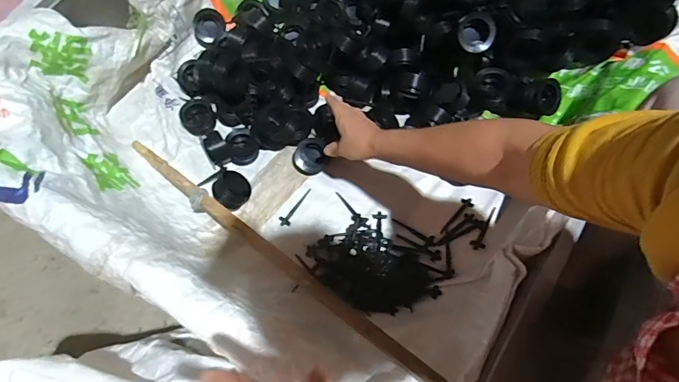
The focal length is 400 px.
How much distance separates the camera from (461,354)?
0.506 metres

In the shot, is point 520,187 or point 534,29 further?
point 534,29

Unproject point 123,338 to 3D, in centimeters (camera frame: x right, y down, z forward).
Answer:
(-36.8, 25.2, 67.4)

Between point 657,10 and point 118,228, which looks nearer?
point 118,228

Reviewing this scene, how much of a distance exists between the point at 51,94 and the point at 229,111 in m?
0.262

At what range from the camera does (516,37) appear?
62.1cm

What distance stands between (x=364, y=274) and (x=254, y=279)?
17.1 cm

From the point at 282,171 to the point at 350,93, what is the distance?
197mm

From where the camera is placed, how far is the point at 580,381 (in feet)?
2.215

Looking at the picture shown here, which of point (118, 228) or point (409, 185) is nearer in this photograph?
point (118, 228)

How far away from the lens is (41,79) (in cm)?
60.8

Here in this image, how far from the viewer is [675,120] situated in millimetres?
247

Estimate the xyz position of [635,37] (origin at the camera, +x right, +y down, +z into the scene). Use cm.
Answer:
(45.4, -23.5, 60.5)

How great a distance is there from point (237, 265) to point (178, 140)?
0.270 meters

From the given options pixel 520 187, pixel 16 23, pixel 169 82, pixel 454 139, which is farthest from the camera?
pixel 169 82

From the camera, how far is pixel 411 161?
0.498m

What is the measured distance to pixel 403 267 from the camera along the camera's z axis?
621 mm

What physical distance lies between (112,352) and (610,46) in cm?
86.1

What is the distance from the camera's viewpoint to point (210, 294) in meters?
0.470

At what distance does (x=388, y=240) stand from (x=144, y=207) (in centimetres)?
39.1

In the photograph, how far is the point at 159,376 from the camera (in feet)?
1.427

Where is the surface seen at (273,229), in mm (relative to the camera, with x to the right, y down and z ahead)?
(-111, 65, 659)

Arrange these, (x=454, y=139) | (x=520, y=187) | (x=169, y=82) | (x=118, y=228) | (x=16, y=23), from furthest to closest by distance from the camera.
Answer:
1. (x=169, y=82)
2. (x=16, y=23)
3. (x=118, y=228)
4. (x=454, y=139)
5. (x=520, y=187)
